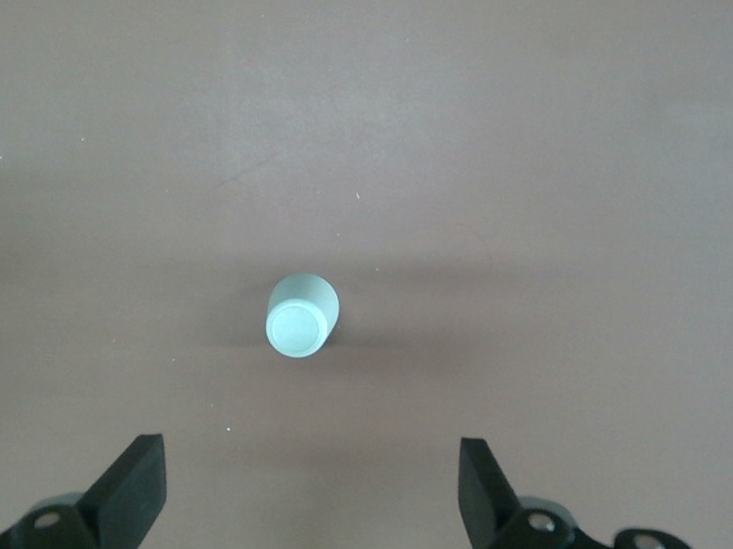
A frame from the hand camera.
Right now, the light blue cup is 0.291 metres from the gripper tips.
